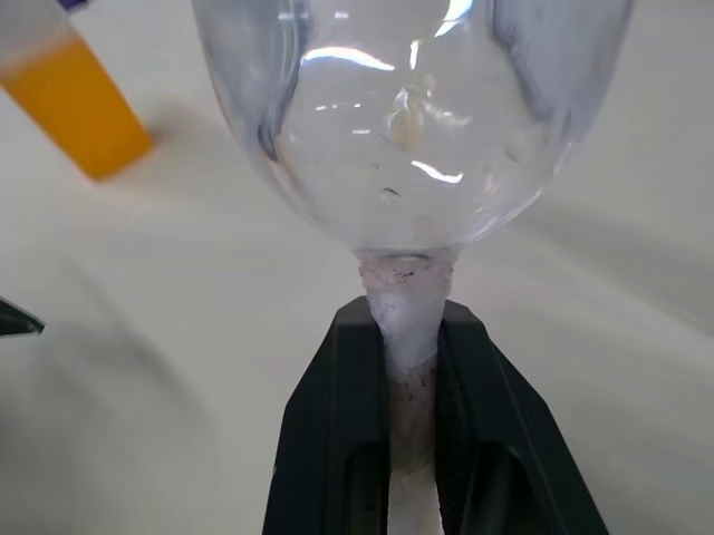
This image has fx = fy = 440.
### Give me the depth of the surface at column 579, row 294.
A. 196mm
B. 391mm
A. 196mm

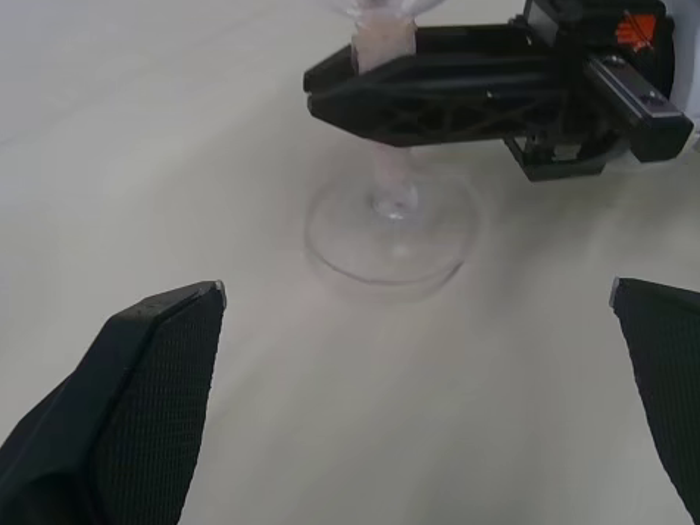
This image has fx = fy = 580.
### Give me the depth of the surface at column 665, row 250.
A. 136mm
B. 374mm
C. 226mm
C. 226mm

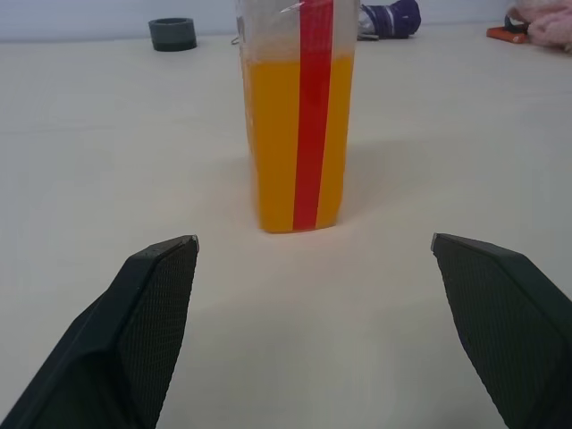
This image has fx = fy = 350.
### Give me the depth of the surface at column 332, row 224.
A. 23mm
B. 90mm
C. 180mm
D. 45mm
C. 180mm

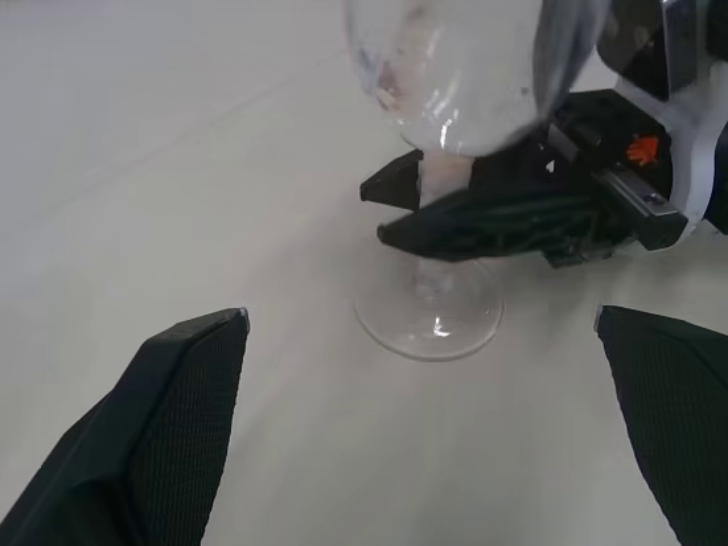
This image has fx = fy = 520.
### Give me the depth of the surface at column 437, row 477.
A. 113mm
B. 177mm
B. 177mm

